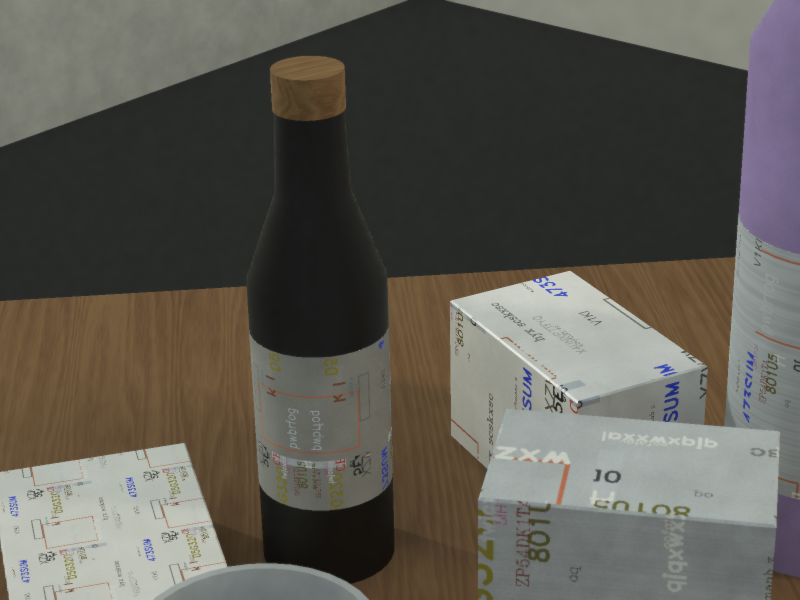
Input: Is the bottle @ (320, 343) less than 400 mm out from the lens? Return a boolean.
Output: False
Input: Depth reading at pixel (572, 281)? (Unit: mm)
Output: 907 mm
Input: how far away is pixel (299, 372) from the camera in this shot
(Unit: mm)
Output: 764 mm
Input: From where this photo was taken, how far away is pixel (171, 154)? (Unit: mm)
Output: 3307 mm
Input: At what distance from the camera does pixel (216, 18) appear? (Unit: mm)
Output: 3685 mm
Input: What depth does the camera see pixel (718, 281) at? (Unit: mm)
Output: 1080 mm
